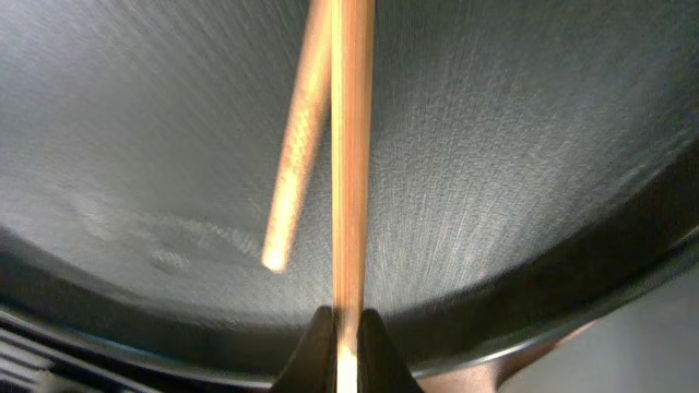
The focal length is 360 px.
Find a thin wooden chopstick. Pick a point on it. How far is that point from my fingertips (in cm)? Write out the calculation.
Where the fingertips would meet: at (345, 325), depth ≈ 9.5 cm
Thin wooden chopstick: at (309, 98), depth ≈ 10.9 cm
Forward = object depth − fingertip depth = 10.9 − 9.5 = 1.4 cm
Right of the fingertips ≈ -1.1 cm
Down from the fingertips ≈ -6.5 cm
Total distance = √(forward² + right² + down²) = √(1.4² + (-1.1)² + (-6.5)²) = 6.7 cm
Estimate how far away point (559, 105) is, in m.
0.102
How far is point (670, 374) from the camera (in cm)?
12.1
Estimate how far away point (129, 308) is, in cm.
18.0
